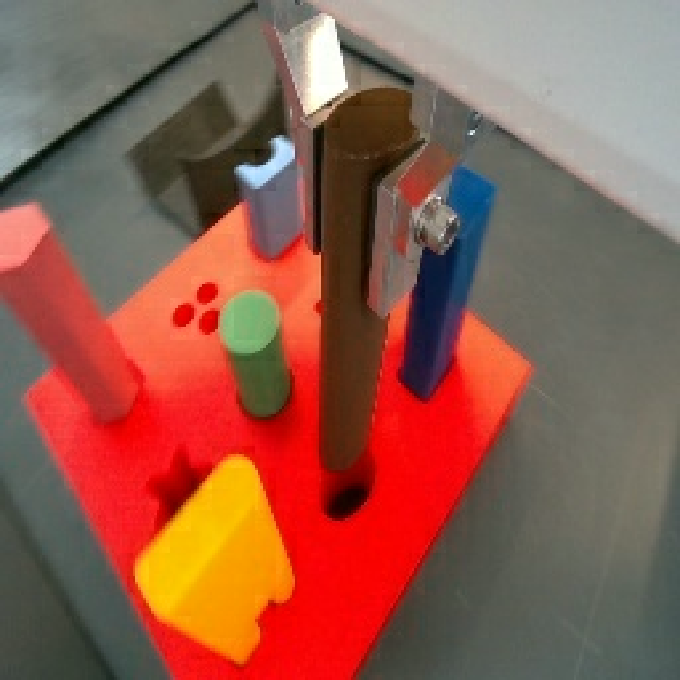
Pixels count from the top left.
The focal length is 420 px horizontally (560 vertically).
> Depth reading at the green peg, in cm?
21.1
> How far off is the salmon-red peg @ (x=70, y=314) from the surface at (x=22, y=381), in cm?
17.6
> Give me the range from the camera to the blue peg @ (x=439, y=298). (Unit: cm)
19.8
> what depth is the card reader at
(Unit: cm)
not in this picture
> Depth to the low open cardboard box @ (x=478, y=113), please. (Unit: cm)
not found
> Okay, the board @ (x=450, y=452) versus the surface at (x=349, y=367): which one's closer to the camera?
surface at (x=349, y=367)
